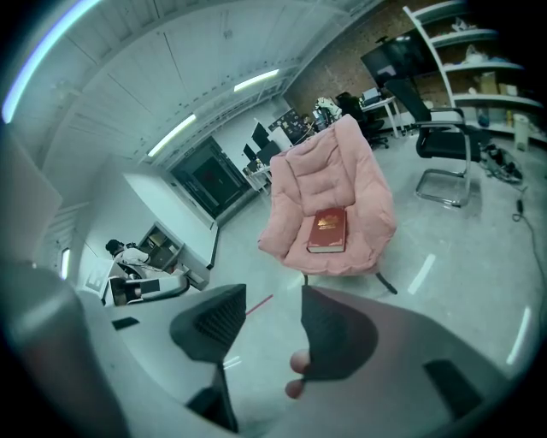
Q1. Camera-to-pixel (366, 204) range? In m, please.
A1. 0.40 m.

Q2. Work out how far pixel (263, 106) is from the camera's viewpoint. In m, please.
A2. 3.58 m.

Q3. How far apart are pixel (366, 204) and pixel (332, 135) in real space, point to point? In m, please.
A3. 0.50 m.

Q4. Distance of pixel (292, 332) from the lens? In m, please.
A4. 0.71 m.

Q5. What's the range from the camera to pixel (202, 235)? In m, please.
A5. 2.71 m.

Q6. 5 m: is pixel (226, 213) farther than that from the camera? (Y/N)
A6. N.

